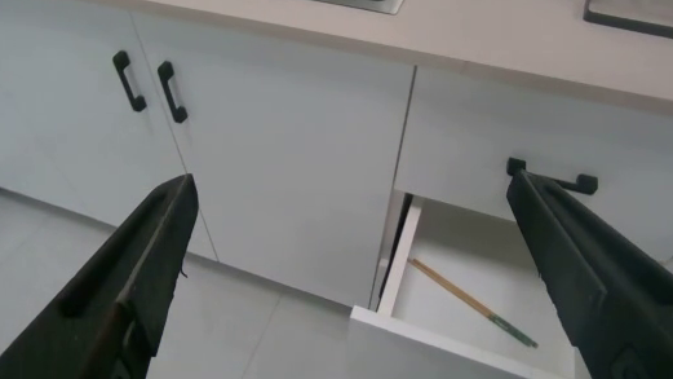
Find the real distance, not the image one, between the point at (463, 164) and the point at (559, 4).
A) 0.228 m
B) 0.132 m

A

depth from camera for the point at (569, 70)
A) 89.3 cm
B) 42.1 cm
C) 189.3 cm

B

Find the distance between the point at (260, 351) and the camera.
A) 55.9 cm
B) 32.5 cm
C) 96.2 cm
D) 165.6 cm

C

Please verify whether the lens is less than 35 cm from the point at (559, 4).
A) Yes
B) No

B

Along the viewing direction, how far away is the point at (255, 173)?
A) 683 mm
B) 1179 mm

A

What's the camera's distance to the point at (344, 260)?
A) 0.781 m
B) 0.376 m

A

